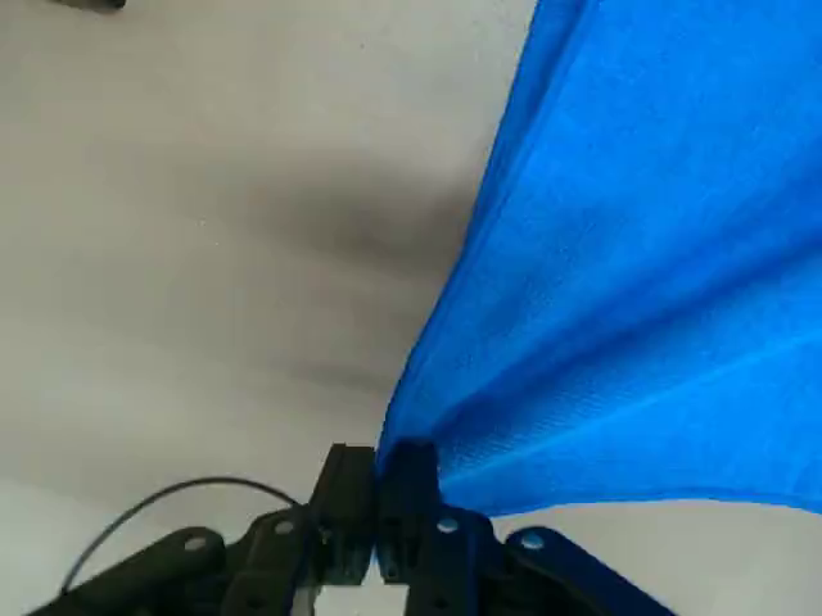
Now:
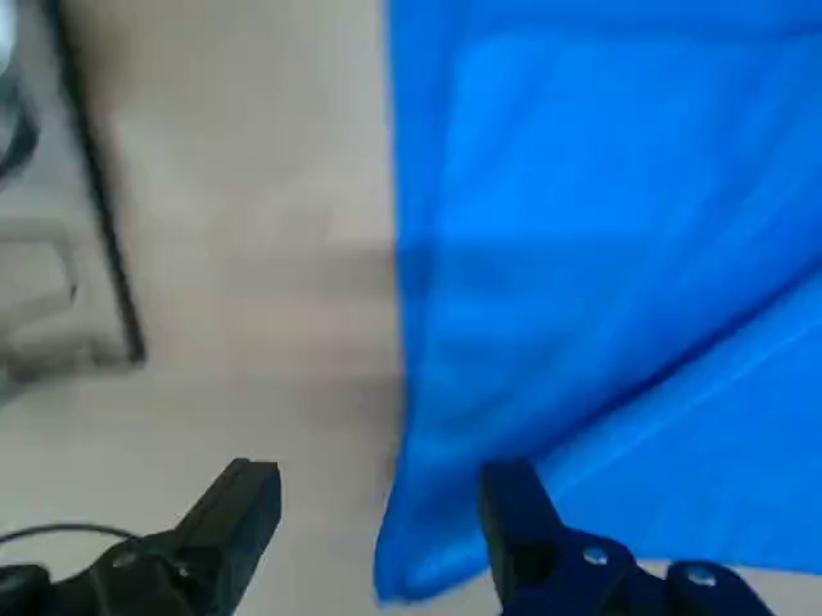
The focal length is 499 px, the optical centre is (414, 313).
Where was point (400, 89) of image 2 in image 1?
out of view
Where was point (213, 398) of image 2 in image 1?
[207, 108]
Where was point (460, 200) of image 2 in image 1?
out of view
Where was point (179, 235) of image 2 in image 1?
out of view
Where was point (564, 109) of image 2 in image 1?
out of view
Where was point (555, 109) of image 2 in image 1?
out of view
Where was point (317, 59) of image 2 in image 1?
out of view
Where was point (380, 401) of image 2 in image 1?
[440, 174]
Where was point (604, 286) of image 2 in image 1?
[798, 92]
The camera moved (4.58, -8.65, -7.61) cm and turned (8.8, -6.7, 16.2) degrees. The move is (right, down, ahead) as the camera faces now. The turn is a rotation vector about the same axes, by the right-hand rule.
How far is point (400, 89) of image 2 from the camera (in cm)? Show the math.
In image 1: out of view, so can't triangulate
Depth ~ 25.5 cm
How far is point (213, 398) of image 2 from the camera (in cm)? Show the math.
In image 1: (207, 108)
Lens distortion: small
Without the rotation = (207, 108) rotated by (-8.8, 6.7, -16.2) degrees = (245, 250)
Disparity in y = 250 - 398 = -148 px
Pixels from centre = 250 - 313 = -63 px
Depth = (focal length * move down - pixels from centre * move ahead) / disparity = (499 * (-8.65) - (-63) * (-7.61)) / (-148) = (-4316.35 - 479.43) / (-148) = -4795.78 / (-148) = 32.4 cm
